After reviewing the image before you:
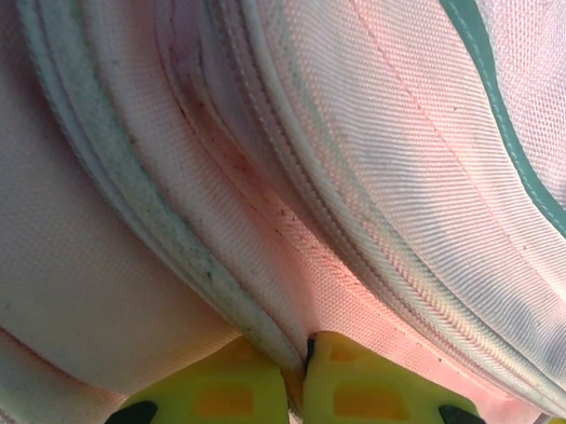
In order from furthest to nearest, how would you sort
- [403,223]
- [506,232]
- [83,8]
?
1. [506,232]
2. [403,223]
3. [83,8]

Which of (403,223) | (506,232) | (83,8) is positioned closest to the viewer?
(83,8)

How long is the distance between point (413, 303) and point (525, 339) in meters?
0.051

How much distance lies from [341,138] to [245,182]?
20 mm

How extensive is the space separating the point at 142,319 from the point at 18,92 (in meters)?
0.045

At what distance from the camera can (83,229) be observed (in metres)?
0.072

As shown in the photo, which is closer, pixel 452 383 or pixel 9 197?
pixel 9 197

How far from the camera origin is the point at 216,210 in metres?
0.073

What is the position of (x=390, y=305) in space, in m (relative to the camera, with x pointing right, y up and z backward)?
(0.023, -0.020, -0.090)

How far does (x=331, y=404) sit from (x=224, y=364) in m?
0.022

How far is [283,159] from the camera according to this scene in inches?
2.79

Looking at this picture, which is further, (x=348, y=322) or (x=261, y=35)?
(x=348, y=322)

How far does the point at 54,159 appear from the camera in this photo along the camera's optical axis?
0.069 meters

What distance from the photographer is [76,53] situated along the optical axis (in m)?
0.063

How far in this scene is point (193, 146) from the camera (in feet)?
0.239

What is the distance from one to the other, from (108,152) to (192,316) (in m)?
0.037

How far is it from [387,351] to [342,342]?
0.092 feet

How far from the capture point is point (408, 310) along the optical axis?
0.298 ft

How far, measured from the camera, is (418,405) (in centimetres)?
6.2

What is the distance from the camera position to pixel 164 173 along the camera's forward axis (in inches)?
2.70

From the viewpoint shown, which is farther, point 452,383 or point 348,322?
point 452,383

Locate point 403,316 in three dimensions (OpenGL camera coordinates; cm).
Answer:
(2.7, -2.3, -9.3)

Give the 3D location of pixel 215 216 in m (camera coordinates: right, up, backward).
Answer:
(-0.012, -0.001, -0.073)
